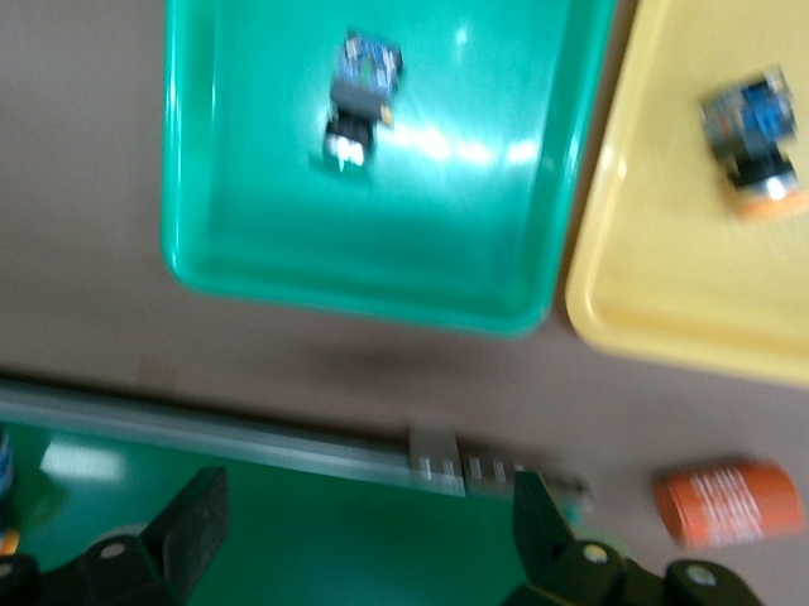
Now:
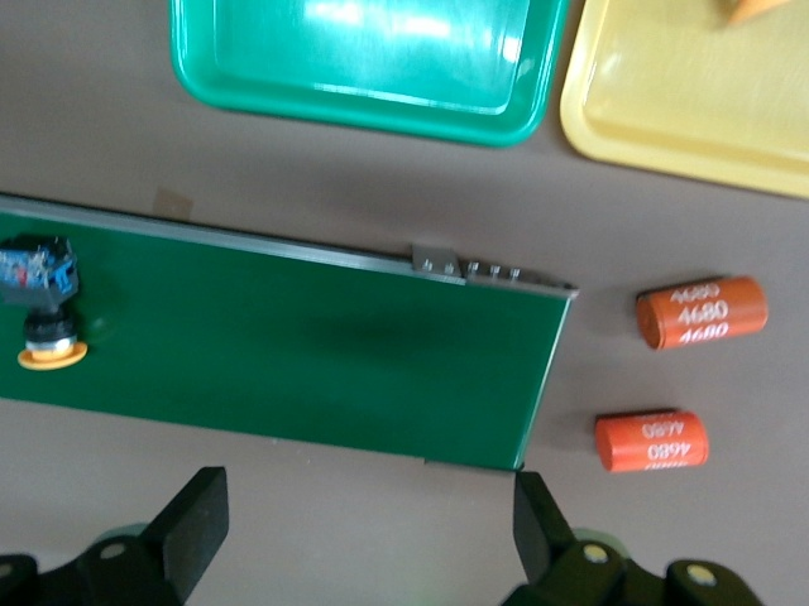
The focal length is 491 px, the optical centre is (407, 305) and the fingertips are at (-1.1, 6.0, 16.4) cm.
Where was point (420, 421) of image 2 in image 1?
out of view
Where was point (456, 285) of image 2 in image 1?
[457, 498]
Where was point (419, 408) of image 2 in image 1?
out of view
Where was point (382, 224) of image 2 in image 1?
[376, 402]
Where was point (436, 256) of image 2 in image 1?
[435, 444]
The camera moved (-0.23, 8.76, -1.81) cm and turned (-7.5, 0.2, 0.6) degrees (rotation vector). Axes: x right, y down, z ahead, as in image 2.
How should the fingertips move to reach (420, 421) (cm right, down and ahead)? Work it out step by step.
Match in image 1: out of view, so can't triangulate
Depth by eye: about 36.9 cm
Right of the camera = (x - centre x) * depth / focal length = (420 - 407) * 36.9 / 491 = 1.0 cm
Down from the camera = (y - centre y) * depth / focal length = (421 - 305) * 36.9 / 491 = 8.7 cm
From the fingertips = (right, down, depth) - fingertips = (1.0, 8.7, 36.9) - (-1.1, 6.0, 16.4) = (2.1, 2.7, 20.5) cm
Between the fingers? no
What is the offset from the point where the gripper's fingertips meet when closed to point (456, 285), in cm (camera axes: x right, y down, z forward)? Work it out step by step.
Match in image 1: (457, 498)
Lens distortion: small
Corrected for the turn = (457, 498) rotated by (7.5, -0.2, -0.6) degrees = (455, 426)
Disparity in y = 426 - 285 = 141 px
Pixels from centre = 426 - 305 = 121 px
Depth = (focal length * move down - pixels from centre * move ahead) / disparity = (491 * 8.76 - 121 * (-1.81)) / 141 = (4301.16 - (-219.01)) / 141 = 4520.17 / 141 = 32.1 cm
Right of the camera = (x - centre x) * depth / focal length = (456 - 407) * 32.1 / 491 = 3.2 cm
Down from the camera = (y - centre y) * depth / focal length = (285 - 305) * 32.1 / 491 = -1.3 cm
From the fingertips = (right, down, depth) - fingertips = (3.2, -1.3, 32.1) - (-1.1, 6.0, 16.4) = (4.3, -7.3, 15.7) cm
Between the fingers? no
